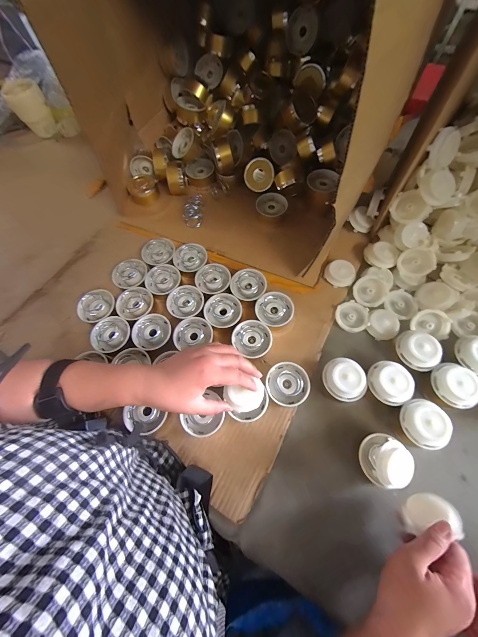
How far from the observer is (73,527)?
0.581 ft

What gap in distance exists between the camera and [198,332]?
438 mm

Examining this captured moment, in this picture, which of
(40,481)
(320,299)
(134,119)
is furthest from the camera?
(134,119)

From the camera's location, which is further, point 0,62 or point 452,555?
point 0,62

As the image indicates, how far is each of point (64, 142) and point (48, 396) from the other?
886 mm

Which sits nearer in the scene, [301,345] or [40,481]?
[40,481]

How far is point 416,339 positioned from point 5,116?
128.0 cm

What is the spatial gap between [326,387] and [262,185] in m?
0.463

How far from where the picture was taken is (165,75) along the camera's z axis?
2.019 feet

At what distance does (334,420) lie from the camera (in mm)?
400

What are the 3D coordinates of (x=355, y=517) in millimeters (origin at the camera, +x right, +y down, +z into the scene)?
(159, 272, 339)

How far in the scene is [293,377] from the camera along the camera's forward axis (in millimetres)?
397

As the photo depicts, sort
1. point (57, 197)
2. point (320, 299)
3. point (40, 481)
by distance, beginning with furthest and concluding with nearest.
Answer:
point (57, 197), point (320, 299), point (40, 481)

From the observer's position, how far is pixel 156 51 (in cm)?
56.4

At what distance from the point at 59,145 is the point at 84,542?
3.530 feet

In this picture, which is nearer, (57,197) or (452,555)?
(452,555)

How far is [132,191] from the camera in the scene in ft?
1.848

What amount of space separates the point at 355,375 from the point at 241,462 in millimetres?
219

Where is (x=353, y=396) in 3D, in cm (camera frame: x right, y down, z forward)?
(17.3, 11.8, 37.7)

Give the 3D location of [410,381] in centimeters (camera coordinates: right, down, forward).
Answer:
(25.6, 9.4, 37.0)

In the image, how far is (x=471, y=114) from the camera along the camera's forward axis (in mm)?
422

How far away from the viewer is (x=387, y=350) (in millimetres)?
436

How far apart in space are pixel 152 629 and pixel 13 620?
3.50 inches
